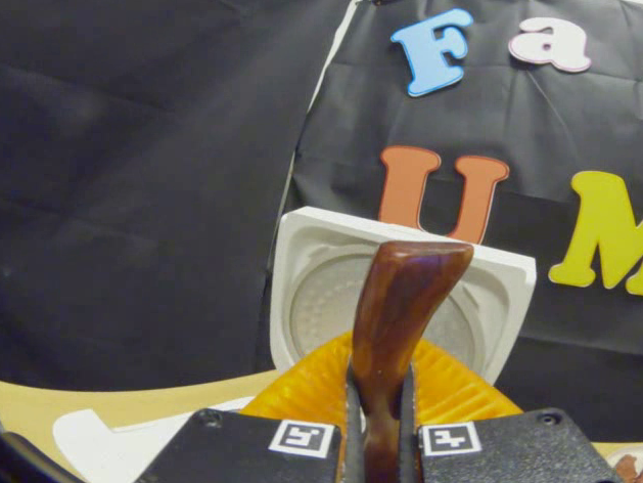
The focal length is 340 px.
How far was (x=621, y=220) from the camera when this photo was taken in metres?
0.50

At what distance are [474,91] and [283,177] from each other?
0.60 m

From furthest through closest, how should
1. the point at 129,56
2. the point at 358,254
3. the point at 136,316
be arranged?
1. the point at 136,316
2. the point at 129,56
3. the point at 358,254

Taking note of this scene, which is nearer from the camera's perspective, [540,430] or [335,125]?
[540,430]

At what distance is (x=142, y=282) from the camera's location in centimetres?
77.7

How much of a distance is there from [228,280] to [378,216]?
468mm

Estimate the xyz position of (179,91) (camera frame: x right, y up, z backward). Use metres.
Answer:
(-0.385, 0.415, -0.710)

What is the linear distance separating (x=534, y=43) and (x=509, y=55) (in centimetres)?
9.2

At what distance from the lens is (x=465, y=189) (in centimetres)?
70.0

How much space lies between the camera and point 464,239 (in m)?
0.70

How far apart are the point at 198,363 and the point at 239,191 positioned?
0.60 meters

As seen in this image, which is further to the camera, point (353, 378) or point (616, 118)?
point (616, 118)

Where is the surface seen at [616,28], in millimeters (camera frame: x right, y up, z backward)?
(814, 667, -433)

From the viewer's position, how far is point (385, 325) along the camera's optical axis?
3.61 inches

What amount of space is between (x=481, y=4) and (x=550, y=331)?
43.10 inches

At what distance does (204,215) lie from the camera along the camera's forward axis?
0.84m

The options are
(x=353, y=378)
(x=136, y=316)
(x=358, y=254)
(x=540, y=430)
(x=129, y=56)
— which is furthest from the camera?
(x=136, y=316)

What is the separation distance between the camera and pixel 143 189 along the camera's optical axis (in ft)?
2.40

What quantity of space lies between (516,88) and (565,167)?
270 mm

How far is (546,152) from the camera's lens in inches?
23.41

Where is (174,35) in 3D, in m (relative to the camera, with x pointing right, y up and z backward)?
(-0.420, 0.579, -0.635)

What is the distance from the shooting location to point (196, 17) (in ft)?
2.12

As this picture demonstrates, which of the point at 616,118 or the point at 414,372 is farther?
the point at 616,118
